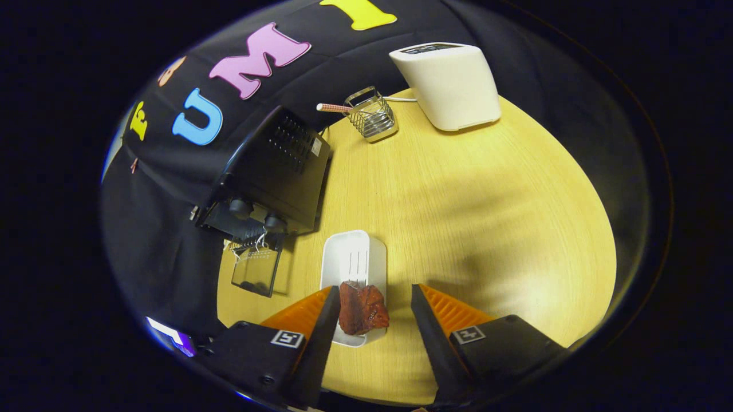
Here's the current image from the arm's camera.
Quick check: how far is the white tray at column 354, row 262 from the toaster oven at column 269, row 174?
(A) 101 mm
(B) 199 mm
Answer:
B
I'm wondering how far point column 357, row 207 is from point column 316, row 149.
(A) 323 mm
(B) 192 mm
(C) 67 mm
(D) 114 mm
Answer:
B
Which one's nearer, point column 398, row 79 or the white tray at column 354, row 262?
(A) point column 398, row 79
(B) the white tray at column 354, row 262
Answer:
B
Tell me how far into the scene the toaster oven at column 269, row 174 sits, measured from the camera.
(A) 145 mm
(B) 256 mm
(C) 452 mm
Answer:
B
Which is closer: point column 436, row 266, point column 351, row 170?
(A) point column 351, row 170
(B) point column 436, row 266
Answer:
B
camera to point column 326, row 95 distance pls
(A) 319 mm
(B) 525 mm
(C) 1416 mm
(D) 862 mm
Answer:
B
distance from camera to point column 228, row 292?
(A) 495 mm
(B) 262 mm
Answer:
A
